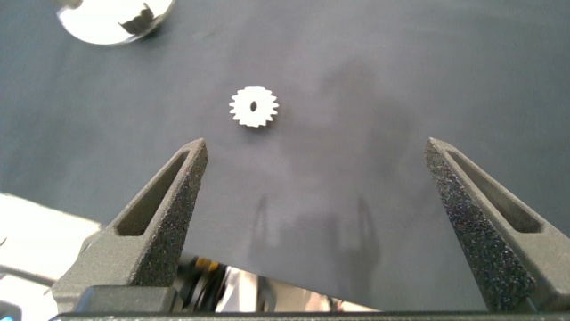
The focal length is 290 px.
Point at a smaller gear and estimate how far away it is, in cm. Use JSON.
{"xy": [254, 105], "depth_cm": 29.7}
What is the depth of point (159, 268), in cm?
8.0
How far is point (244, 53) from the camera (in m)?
0.326
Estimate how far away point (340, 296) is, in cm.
28.3
